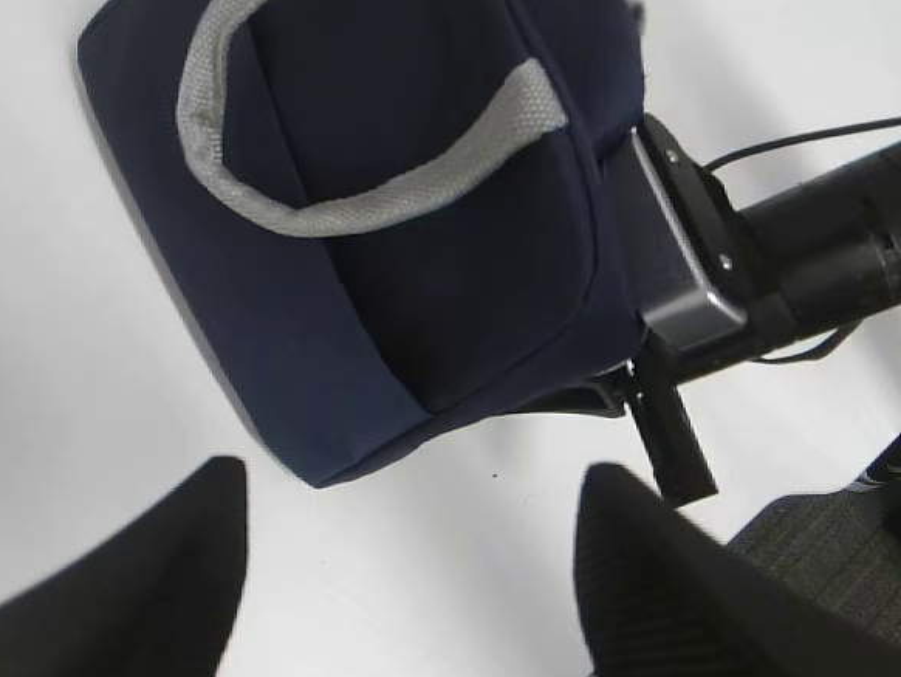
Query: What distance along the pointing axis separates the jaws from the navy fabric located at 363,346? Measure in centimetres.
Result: 15.2cm
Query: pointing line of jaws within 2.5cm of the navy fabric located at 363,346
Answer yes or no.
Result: no
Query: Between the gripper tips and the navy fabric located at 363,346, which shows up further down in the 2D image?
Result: the gripper tips
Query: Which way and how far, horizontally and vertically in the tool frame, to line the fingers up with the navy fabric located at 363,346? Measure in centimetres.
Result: 1.9cm left, 3.0cm down
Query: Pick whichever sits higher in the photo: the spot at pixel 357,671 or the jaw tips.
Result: the jaw tips
